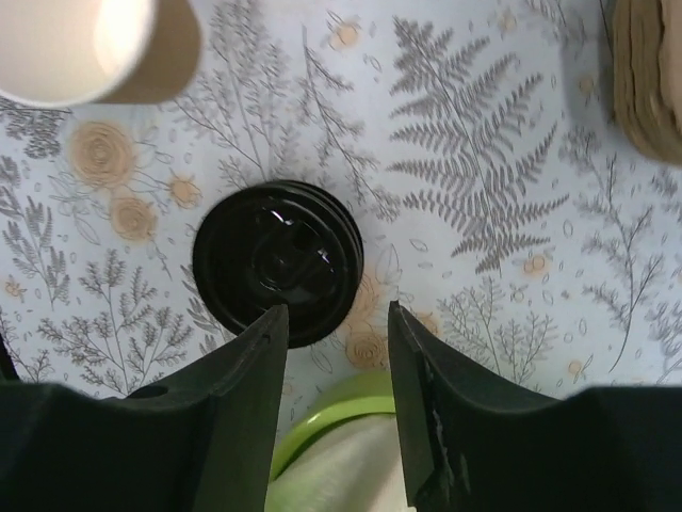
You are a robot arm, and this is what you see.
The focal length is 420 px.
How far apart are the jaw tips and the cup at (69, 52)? 20.5 cm
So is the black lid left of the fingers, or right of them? left
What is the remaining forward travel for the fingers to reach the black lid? 7.7 cm
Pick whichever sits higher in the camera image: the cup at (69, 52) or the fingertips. the cup at (69, 52)
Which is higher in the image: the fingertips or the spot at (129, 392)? the fingertips
